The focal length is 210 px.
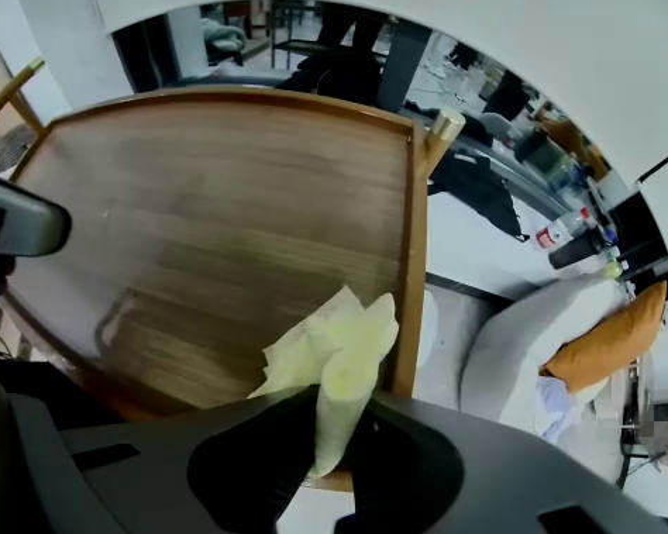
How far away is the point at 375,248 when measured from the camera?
0.146 m

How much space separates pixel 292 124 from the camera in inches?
7.33

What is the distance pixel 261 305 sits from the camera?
12.5 centimetres

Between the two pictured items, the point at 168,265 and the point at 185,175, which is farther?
the point at 185,175

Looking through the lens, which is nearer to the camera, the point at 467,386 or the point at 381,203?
the point at 381,203

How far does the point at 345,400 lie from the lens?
7.2cm

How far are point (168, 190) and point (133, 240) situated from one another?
5.0 cm

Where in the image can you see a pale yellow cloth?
[336, 355]

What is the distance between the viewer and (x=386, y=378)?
11.4 centimetres

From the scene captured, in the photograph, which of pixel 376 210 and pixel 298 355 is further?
pixel 376 210

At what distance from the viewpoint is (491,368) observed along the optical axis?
58.1cm

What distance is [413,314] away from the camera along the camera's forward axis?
0.118 meters

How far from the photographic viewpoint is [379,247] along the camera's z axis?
5.79 inches

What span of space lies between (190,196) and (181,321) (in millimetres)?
99

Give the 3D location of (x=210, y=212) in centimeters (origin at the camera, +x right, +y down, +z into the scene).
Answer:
(-9.2, -4.3, 14.5)

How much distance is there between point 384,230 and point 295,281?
7.3 centimetres

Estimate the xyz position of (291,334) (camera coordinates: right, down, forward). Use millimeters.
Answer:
(-27, 42, 127)

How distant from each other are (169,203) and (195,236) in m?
0.045
